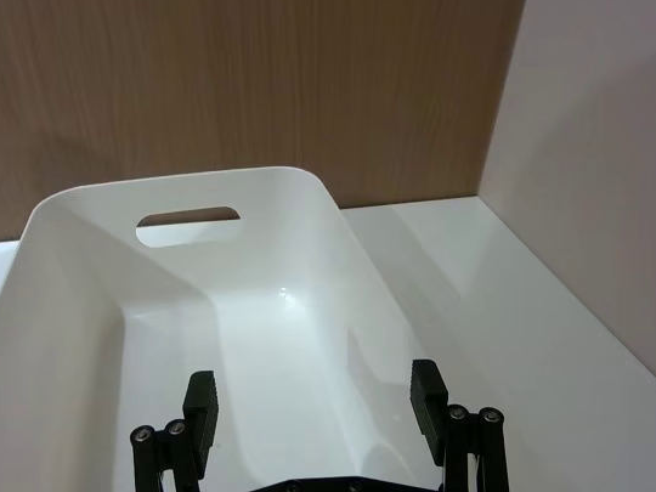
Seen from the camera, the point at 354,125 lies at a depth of 47.4 cm.
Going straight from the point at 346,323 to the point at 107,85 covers 28.9 cm.
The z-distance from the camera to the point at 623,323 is 37.3 cm.
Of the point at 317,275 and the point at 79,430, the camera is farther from the point at 317,275.
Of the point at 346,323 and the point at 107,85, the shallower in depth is the point at 346,323.
